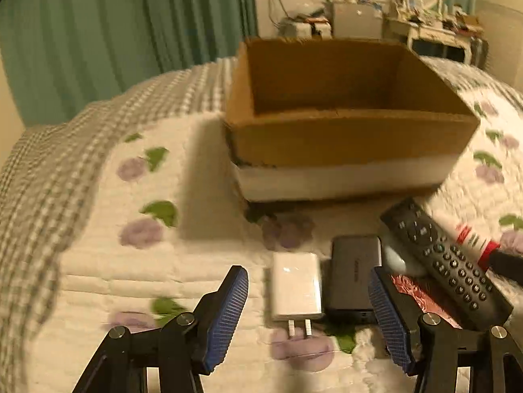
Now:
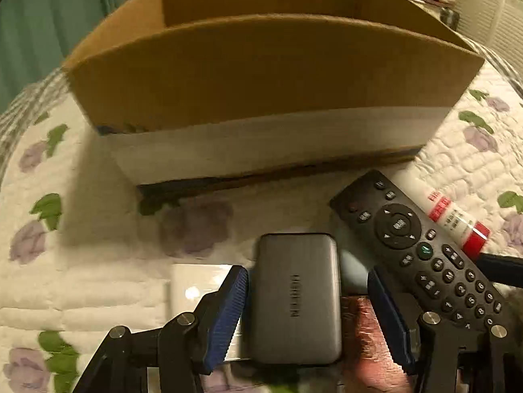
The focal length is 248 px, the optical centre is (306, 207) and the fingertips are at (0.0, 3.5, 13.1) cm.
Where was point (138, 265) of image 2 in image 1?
[246, 254]
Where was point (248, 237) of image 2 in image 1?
[325, 239]
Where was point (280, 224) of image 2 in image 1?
[347, 229]
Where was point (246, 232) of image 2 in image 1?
[323, 235]
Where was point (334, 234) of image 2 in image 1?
[381, 236]
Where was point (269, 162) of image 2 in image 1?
[339, 192]
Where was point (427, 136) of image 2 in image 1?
[444, 176]
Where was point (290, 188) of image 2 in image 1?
[353, 208]
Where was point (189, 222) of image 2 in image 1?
[283, 228]
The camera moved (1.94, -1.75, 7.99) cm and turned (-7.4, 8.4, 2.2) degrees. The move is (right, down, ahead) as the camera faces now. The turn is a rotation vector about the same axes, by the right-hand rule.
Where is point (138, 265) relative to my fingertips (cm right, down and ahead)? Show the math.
In image 1: (246, 254)
Lens distortion: too large to triangulate
Estimated depth ≈ 11.9 cm
Right of the camera ≈ -9.9 cm
Down from the camera ≈ 3.4 cm
From the fingertips = (right, down, depth) - fingertips = (-9.9, 3.4, 11.9) - (0.0, 3.5, 13.1) = (-9.9, -0.1, -1.2) cm
Would the fingertips close on that exact spot? no
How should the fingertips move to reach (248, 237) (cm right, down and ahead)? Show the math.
In image 1: (325, 239)
Lens distortion: small
Without the rotation = (325, 239) rotated by (7.4, -8.4, -2.2) degrees = (289, 207)
Parallax in x = 289 - 248 = 41 px
Pixels from centre = 289 - 306 = -17 px
Depth = (focal length * move right - pixels from centre * move ahead) / parallax = (248 * 1.94 - (-17) * 7.99) / 41 = (481.12 - (-135.83)) / 41 = 616.95 / 41 = 15.0 cm
Right of the camera = (x - centre x) * depth / focal length = (248 - 306) * 15.0 / 248 = -3.5 cm
Down from the camera = (y - centre y) * depth / focal length = (237 - 207) * 15.0 / 248 = 1.8 cm
From the fingertips = (right, down, depth) - fingertips = (-3.5, 1.8, 15.0) - (0.0, 3.5, 13.1) = (-3.5, -1.7, 1.9) cm
Would the fingertips close on that exact spot? no
